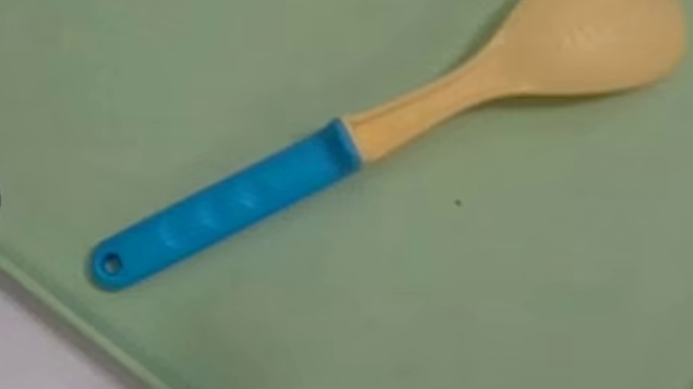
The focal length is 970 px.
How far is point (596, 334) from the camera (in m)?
0.259
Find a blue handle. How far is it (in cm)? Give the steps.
Pixel: (316, 163)
Edges: (93, 276), (353, 142)
Size in the image = √((353 - 93)² + (276 - 142)²) = 292 px
Physical size ≈ 7.9 cm
Depth = focal length · physical size / size in the image = 970 · 7.9 / 292 = 26.2 cm
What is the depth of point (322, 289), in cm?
26.3
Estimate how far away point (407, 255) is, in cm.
26.4
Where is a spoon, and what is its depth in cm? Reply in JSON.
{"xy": [588, 39], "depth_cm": 26.3}
